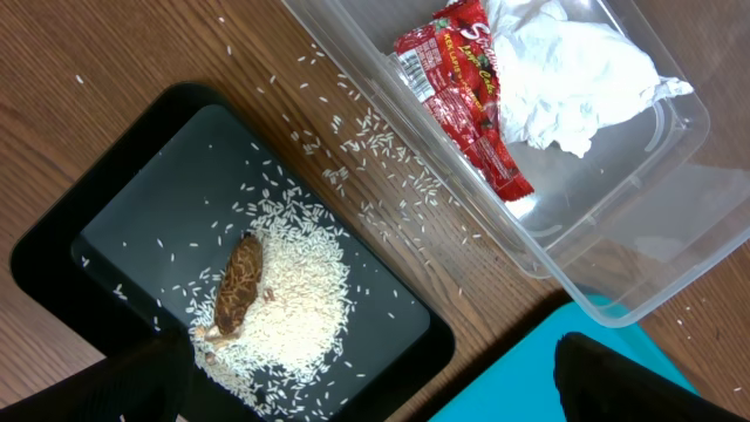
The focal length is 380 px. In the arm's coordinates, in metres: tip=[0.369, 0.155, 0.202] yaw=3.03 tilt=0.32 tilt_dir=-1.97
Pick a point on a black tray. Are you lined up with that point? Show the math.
Black tray: pixel (185, 171)
Where the gripper would land: (351, 216)
Gap right in the image ≈ -0.123 m
Gap up in the image ≈ 0.035 m
Image right, in the arm's axes = (cos(yaw), sin(yaw)) = (cos(3.03), sin(3.03)) = (-0.994, 0.111)
Image up, in the arm's axes = (-sin(yaw), cos(yaw)) = (-0.111, -0.994)
Move = gap right × image right + gap up × image up = -0.123 × (-0.994, 0.111) + 0.035 × (-0.111, -0.994) = (0.118, -0.048) m
Goal = tip + move = (0.369, 0.155) + (0.118, -0.048) = (0.487, 0.107) m
Length of the move = √(0.118² + (-0.048)²) = 0.127 m
Lined up (within 0.02 m)? 0.127 ≥ 0.02, so no
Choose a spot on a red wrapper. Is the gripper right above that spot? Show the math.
Red wrapper: pixel (447, 54)
Where the gripper would land: (351, 216)
Gap right in the image ≈ 0.061 m
Gap up in the image ≈ 0.112 m
Image right, in the arm's axes = (cos(yaw), sin(yaw)) = (cos(3.03), sin(3.03)) = (-0.994, 0.111)
Image up, in the arm's axes = (-sin(yaw), cos(yaw)) = (-0.111, -0.994)
Move = gap right × image right + gap up × image up = 0.061 × (-0.994, 0.111) + 0.112 × (-0.111, -0.994) = (-0.073, -0.105) m
Goal = tip + move = (0.369, 0.155) + (-0.073, -0.105) = (0.296, 0.050) m
Length of the move = √((-0.073)² + (-0.105)²) = 0.128 m
Lined up (within 0.02 m)? 0.128 ≥ 0.02, so no
